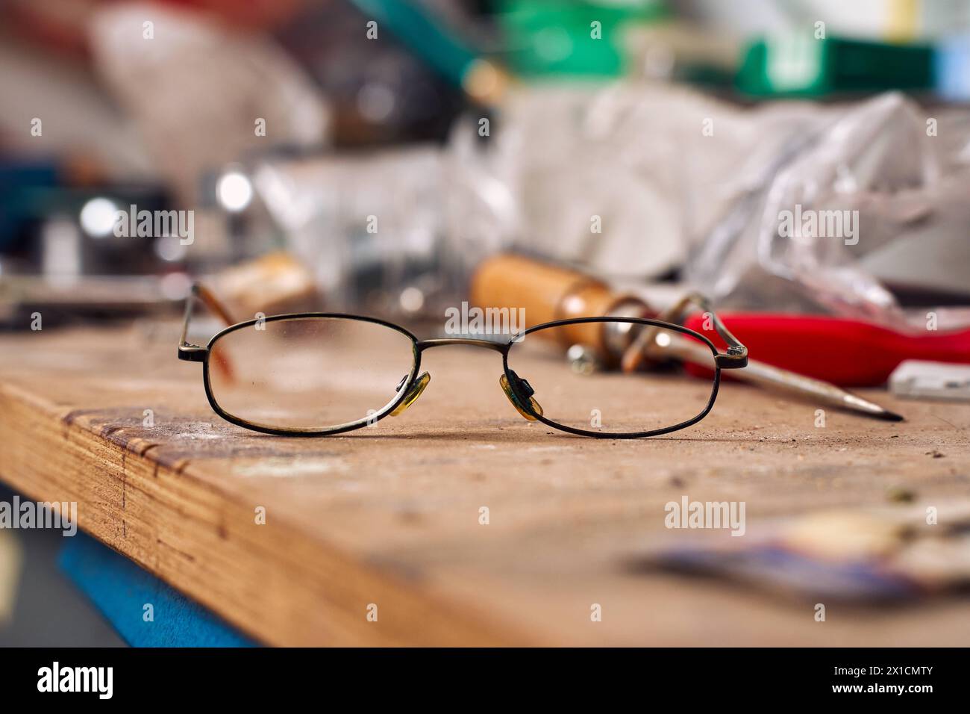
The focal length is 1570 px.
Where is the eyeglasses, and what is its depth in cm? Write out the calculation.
Position in the image: (392, 378)
Edge pixels: (178, 355), (741, 367)
Apparent size = √((741 − 178)² + (367 − 355)²) = 563 px
True size ≈ 14.3 cm
Distance from the camera = focal length × true size ÷ apparent size = 1570 × 14.3 ÷ 563 = 39.9 cm
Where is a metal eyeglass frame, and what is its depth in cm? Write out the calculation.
Position in the image: (419, 346)
Edge pixels: (178, 358), (745, 365)
Apparent size = √((745 − 178)² + (365 − 358)²) = 567 px
True size ≈ 13.1 cm
Distance from the camera = focal length × true size ÷ apparent size = 1570 × 13.1 ÷ 567 = 36.3 cm
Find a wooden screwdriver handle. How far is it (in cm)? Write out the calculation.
Position in the image: (551, 297)
Edge pixels: (471, 276), (646, 311)
Apparent size = √((646 − 471)² + (311 − 276)²) = 178 px
True size ≈ 5.6 cm
Distance from the camera = focal length × true size ÷ apparent size = 1570 × 5.6 ÷ 178 = 49.4 cm
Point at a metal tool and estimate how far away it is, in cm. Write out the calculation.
Position in the image: (750, 371)
Edge pixels: (639, 334), (901, 417)
Apparent size = √((901 − 639)² + (417 − 334)²) = 275 px
True size ≈ 6.9 cm
Distance from the camera = focal length × true size ÷ apparent size = 1570 × 6.9 ÷ 275 = 39.4 cm
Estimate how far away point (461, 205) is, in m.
0.67
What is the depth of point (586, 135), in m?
0.64
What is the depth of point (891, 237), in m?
0.48
